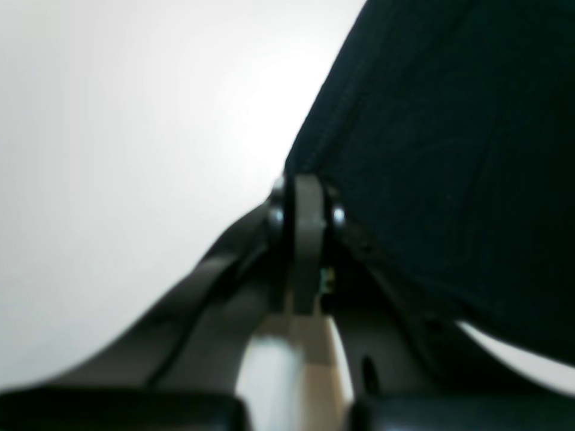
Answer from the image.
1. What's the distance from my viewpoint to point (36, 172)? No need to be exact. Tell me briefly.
It's 12cm away.
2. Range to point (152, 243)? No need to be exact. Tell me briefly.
11cm, roughly.
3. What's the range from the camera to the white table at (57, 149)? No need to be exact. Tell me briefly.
That's 12cm.
